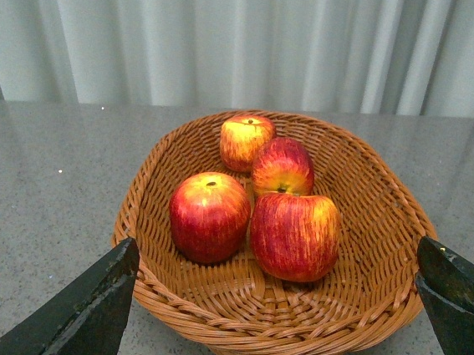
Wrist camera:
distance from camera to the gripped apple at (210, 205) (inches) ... 10.1
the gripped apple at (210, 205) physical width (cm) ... 6.4
